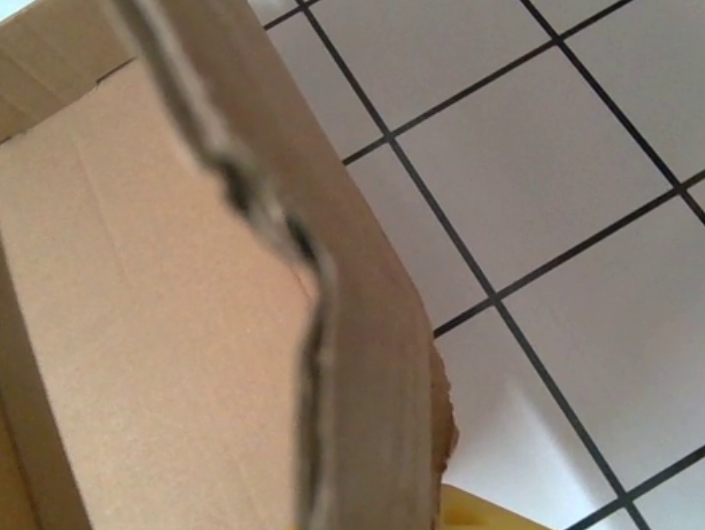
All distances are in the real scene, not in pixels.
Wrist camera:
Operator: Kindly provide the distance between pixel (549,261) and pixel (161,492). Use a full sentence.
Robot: Measured in 3D, the distance from pixel (549,261) to pixel (161,492) is 20.5 cm.
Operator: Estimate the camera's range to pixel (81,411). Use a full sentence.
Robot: In this image, the depth of pixel (81,411) is roughly 31.0 cm.
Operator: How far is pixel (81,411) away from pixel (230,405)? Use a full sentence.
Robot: The estimated distance from pixel (230,405) to pixel (81,411) is 7.5 cm.
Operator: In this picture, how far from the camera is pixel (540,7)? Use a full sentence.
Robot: The depth at pixel (540,7) is 33.1 cm.
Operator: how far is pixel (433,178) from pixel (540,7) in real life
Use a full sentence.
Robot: In the real scene, pixel (540,7) and pixel (433,178) are separated by 11.1 cm, point to point.
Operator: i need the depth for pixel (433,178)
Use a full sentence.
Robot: Judging by eye, pixel (433,178) is 31.2 cm from the camera.
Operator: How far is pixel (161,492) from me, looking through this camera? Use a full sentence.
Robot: The camera sees pixel (161,492) at a depth of 28.9 cm.
